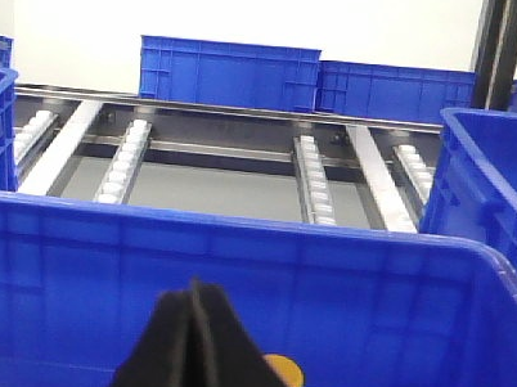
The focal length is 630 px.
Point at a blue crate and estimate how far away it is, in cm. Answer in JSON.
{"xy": [180, 68], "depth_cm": 154.2}
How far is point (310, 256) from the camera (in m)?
0.488
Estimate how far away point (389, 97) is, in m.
1.868
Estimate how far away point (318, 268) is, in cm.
49.1
